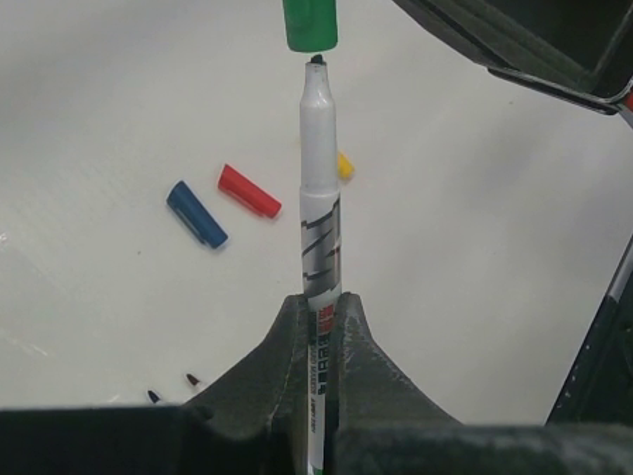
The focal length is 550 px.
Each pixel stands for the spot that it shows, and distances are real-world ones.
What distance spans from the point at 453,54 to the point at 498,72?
338mm

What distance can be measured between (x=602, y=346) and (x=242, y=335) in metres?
0.290

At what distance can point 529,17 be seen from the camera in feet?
0.377

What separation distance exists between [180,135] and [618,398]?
0.365 meters

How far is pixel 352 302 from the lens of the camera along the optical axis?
0.136 meters

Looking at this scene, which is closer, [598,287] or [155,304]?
[155,304]

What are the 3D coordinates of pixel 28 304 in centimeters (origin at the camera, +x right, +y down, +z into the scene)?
(-13.4, 3.1, 26.6)

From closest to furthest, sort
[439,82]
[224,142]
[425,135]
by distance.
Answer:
[224,142]
[425,135]
[439,82]

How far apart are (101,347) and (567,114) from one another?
460 millimetres

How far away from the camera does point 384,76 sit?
423 millimetres

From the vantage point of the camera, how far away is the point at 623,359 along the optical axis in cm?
41.2

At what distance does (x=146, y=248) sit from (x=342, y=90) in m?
0.186

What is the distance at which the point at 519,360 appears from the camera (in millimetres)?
383

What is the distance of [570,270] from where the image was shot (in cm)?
44.0

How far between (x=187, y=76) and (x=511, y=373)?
0.964 feet

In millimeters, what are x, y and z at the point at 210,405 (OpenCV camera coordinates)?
(-15, 24, 80)

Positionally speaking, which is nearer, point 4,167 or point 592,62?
point 592,62

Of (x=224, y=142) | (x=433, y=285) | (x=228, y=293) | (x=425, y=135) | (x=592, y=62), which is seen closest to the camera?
(x=592, y=62)

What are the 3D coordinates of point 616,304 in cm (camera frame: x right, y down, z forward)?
(25.2, 5.6, 44.3)

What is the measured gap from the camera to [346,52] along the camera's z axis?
41.3 cm

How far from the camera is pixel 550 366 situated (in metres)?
0.395

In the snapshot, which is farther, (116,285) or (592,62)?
(116,285)

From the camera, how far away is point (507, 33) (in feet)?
0.371
